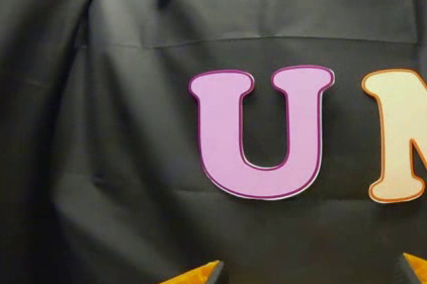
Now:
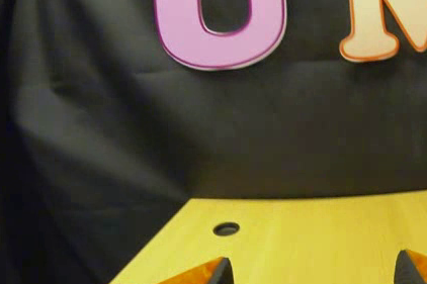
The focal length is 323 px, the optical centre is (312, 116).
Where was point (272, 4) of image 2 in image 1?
[309, 146]
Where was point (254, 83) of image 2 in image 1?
[287, 213]
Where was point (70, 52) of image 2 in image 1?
[113, 153]
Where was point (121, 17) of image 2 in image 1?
[166, 132]
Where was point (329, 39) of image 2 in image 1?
[359, 180]
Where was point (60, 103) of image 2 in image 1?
[98, 197]
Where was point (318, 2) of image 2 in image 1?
[351, 142]
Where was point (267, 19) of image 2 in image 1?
[303, 160]
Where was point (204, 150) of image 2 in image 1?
[233, 266]
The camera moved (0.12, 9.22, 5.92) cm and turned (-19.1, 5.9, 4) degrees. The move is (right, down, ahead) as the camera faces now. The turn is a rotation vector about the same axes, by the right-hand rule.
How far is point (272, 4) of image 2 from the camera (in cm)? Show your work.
Same point in image 1: (309, 146)
Lens distortion: too large to triangulate
Estimated depth ~ 61.4 cm
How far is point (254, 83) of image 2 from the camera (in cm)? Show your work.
Same point in image 1: (287, 213)
Lens distortion: too large to triangulate
Estimated depth ~ 66.2 cm
